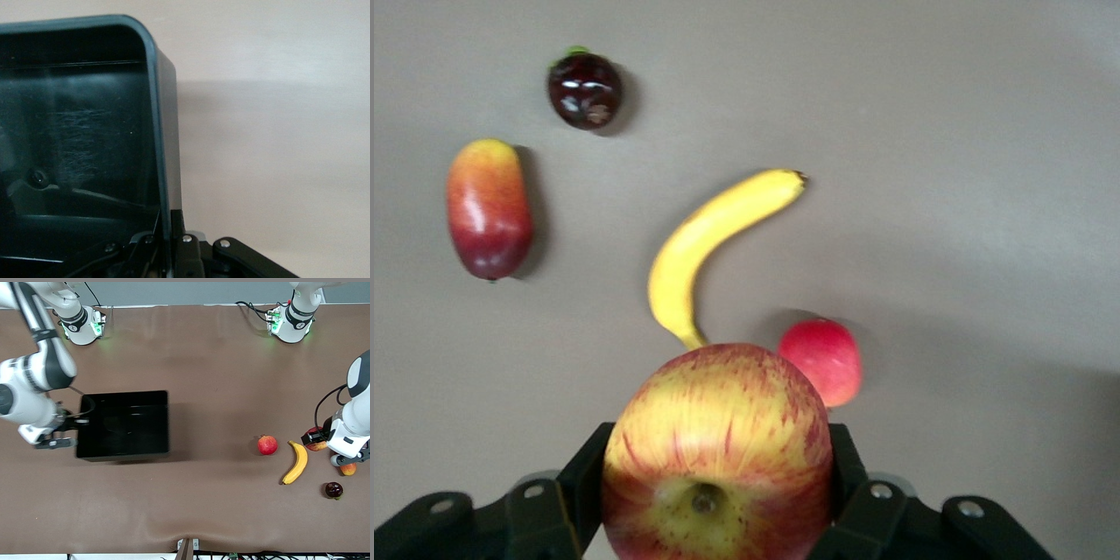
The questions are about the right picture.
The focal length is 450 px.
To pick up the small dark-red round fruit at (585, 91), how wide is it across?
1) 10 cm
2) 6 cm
2)
